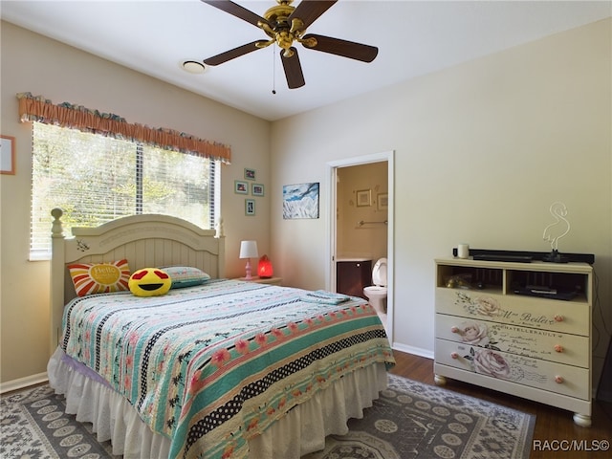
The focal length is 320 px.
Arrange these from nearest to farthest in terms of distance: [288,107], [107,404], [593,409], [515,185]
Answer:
1. [107,404]
2. [593,409]
3. [515,185]
4. [288,107]

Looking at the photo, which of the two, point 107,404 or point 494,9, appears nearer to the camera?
point 107,404

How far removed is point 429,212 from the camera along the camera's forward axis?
10.0 feet

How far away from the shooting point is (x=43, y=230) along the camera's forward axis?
2516mm

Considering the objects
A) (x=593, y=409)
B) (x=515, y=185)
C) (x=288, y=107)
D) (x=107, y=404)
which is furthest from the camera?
(x=288, y=107)

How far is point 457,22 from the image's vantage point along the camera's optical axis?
7.57 ft

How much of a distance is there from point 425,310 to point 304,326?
1782 millimetres

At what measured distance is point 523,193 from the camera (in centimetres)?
259

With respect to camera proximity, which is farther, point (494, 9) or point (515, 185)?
point (515, 185)

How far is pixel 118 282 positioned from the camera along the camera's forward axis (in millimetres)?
2537

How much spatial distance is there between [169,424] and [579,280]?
283cm

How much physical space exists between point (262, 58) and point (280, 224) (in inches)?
81.6

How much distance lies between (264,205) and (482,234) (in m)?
2.64

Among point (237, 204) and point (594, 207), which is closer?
point (594, 207)

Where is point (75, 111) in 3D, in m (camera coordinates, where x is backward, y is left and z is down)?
(-2.58, 1.87, -0.96)

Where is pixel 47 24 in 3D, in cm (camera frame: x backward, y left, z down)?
(-238, 193, -153)

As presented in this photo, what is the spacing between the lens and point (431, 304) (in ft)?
9.93

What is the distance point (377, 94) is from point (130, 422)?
11.3ft

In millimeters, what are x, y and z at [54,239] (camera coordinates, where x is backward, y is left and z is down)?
(-2344, 1853, 74)

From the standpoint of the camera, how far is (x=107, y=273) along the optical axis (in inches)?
98.1

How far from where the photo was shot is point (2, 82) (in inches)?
91.3

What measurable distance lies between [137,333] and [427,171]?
2.73 metres

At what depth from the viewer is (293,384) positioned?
1.58 m
